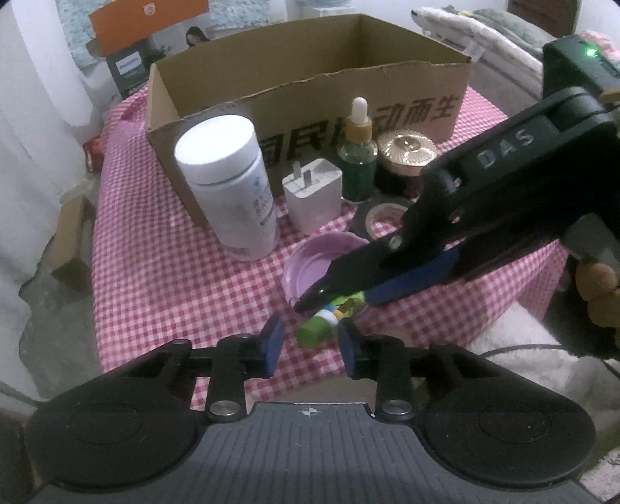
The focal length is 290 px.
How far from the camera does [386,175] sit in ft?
0.797

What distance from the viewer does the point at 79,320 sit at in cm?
70.6

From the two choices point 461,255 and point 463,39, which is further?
point 463,39

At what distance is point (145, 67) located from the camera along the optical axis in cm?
79.0

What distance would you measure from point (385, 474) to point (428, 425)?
0.054ft

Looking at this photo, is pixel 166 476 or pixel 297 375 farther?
pixel 297 375

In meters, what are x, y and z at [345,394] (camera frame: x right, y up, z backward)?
(0.022, -0.089, -0.174)

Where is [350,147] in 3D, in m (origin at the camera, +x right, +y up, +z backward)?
(0.029, 0.085, -0.213)

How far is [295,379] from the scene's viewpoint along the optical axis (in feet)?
0.597

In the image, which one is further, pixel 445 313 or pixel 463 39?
pixel 463 39

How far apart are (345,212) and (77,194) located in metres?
1.393

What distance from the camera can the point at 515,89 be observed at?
469 mm

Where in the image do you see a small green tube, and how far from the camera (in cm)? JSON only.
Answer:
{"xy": [316, 330], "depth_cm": 15.6}

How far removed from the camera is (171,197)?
281 millimetres

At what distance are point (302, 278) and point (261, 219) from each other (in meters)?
0.052

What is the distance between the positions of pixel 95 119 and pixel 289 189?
1660 mm

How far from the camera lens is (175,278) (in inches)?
9.01

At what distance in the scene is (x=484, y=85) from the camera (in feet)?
1.800
